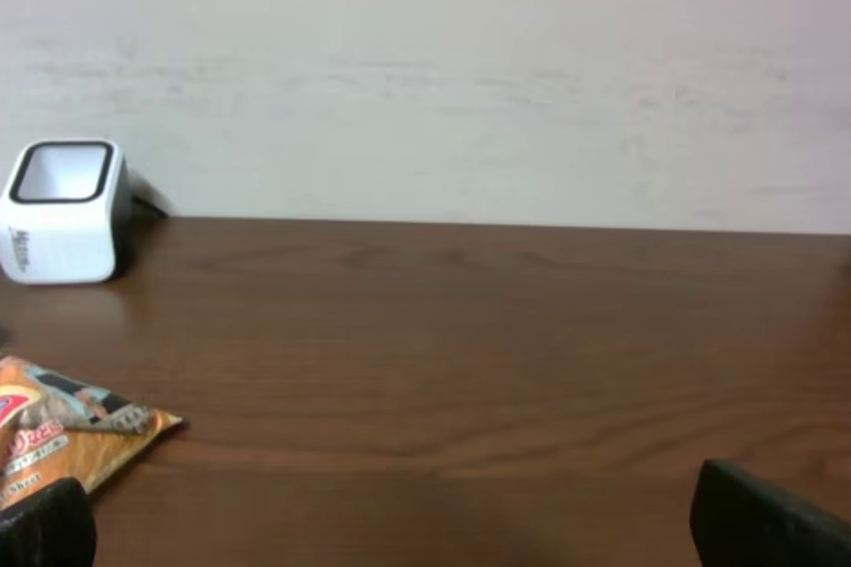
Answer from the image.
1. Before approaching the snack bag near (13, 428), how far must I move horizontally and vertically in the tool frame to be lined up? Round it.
Left: 0.18 metres, down: 0.10 metres.
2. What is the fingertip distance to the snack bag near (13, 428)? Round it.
0.25 metres.
